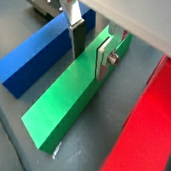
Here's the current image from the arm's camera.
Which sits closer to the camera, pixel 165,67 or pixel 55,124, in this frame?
pixel 165,67
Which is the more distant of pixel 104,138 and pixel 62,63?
pixel 62,63
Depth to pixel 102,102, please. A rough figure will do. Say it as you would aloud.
sixteen centimetres
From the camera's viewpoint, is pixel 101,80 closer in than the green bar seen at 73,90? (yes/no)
no
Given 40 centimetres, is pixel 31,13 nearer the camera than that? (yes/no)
yes
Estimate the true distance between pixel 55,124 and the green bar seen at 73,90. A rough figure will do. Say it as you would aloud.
four centimetres
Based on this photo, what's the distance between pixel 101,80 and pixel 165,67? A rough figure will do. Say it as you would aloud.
eleven centimetres
